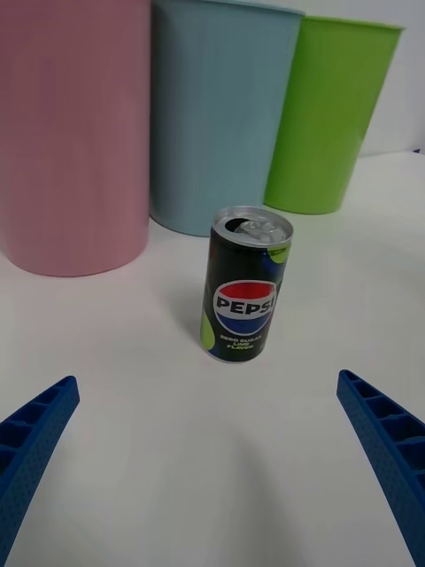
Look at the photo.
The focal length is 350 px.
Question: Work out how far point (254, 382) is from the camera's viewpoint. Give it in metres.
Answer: 0.246 m

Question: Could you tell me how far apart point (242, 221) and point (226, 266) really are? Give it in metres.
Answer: 0.035 m

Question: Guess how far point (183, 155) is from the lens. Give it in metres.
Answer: 0.359 m

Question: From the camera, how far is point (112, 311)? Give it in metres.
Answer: 0.298 m

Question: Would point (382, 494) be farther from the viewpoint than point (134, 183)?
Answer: no

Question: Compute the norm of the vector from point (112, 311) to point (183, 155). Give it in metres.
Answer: 0.177 m

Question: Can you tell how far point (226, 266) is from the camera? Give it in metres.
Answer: 0.215 m

